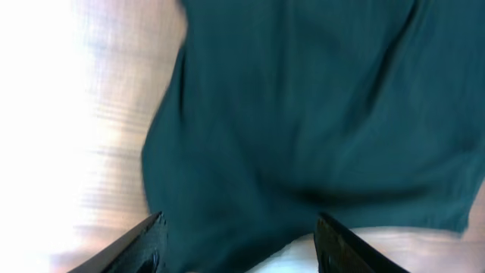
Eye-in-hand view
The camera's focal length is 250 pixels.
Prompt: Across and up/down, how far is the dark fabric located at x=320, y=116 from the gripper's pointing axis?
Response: right: 83 mm, down: 23 mm

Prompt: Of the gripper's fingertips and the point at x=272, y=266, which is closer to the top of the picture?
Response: the gripper's fingertips

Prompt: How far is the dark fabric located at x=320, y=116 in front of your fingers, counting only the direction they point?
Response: around 174 mm

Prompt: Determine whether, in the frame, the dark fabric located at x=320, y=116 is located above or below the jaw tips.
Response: above

